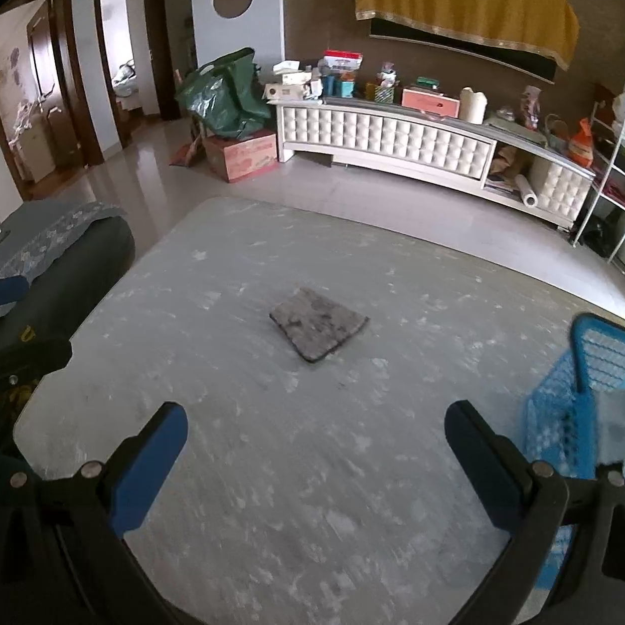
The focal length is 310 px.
Find the true width of the folded cloth. (Unit: mm) Digits only.
=> 80
What's the camera's distance to the table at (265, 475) in mm? Digits only.
=> 253
What's the distance from my viewpoint to the folded cloth in mm? Digits only.
=> 350
Who's closer to the camera, the long cabinet or the sofa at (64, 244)?
=> sofa
